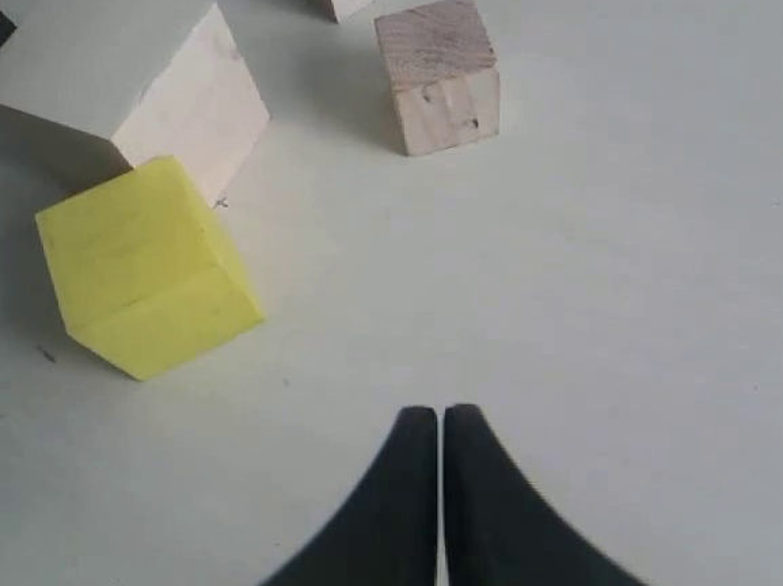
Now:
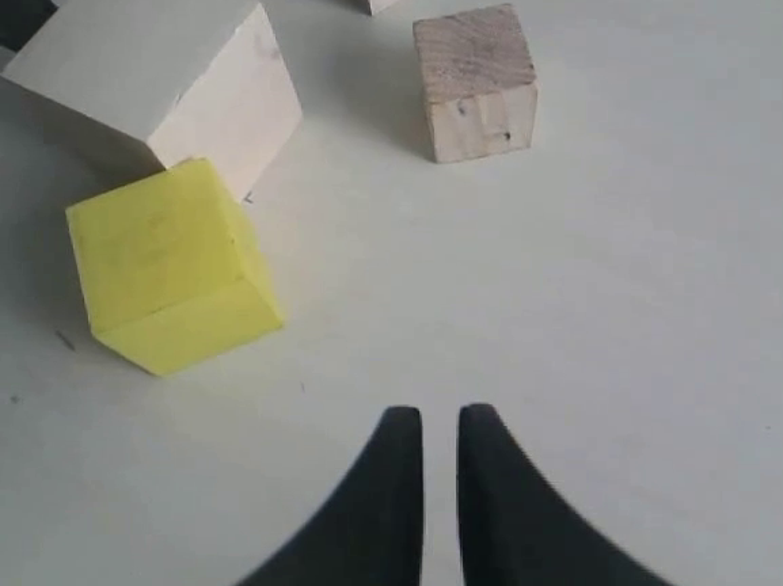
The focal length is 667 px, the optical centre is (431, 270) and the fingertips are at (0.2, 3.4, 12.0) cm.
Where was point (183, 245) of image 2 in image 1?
[153, 238]
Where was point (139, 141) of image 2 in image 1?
[103, 140]
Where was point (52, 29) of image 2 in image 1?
[13, 44]
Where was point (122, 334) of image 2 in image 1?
[99, 331]
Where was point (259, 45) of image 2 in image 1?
[218, 45]
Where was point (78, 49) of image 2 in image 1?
[39, 60]
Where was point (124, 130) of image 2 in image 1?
[88, 131]
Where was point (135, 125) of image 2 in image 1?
[99, 126]
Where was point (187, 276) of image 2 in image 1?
[159, 267]
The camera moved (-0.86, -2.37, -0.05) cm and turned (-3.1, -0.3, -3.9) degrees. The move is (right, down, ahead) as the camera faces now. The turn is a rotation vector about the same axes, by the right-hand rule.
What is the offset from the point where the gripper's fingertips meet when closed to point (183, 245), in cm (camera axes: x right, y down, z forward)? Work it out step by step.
In image 1: (153, 238)
Lens distortion: small
Without the rotation = (153, 238) rotated by (3.1, 0.3, 3.9) degrees = (160, 183)
Parallax in y = 183 − 245 = -62 px
Pixels from centre = 183 − 270 = -87 px
Depth = (focal length × move down − pixels from centre × move ahead) ÷ parallax = (667 × (-2.37) − (-87) × (-0.05)) ÷ (-62) = (-1580.79 − 4.35) ÷ (-62) = -1585.14 ÷ (-62) = 25.6 cm
Right of the camera = (x − centre x) × depth ÷ focal length = (183 − 431) × 25.6 ÷ 667 = -9.5 cm
Down from the camera = (y − centre y) × depth ÷ focal length = (245 − 270) × 25.6 ÷ 667 = -1.0 cm
Offset = (right, down, depth) − fingertips = (-9.5, -1.0, 25.6) − (0.2, 3.4, 12.0) = (-9.7, -4.4, 13.6) cm
Is that point where the fingertips would close? no
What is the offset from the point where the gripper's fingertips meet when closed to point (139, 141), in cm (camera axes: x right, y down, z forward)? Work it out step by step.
In image 1: (103, 140)
Lens distortion: small
Without the rotation = (103, 140) rotated by (3.1, 0.3, 3.9) degrees = (114, 80)
Parallax in y = 80 − 141 = -61 px
Pixels from centre = 80 − 270 = -190 px
Depth = (focal length × move down − pixels from centre × move ahead) ÷ parallax = (667 × (-2.37) − (-190) × (-0.05)) ÷ (-61) = (-1580.79 − 9.5) ÷ (-61) = -1590.29 ÷ (-61) = 26.1 cm
Right of the camera = (x − centre x) × depth ÷ focal length = (139 − 431) × 26.1 ÷ 667 = -11.4 cm
Down from the camera = (y − centre y) × depth ÷ focal length = (141 − 270) × 26.1 ÷ 667 = -5.0 cm
Offset = (right, down, depth) − fingertips = (-11.4, -5.0, 26.1) − (0.2, 3.4, 12.0) = (-11.6, -8.4, 14.1) cm
Is that point where the fingertips would close? no
